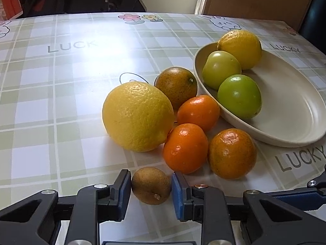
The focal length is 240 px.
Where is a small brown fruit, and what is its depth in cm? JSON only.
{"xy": [151, 185], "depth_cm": 14.5}
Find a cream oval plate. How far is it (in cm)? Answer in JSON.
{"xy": [291, 108], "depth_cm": 27.5}
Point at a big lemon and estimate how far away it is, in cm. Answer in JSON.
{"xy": [138, 116], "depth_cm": 17.1}
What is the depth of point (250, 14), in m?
0.616
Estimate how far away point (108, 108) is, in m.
0.181
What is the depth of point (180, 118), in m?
0.214
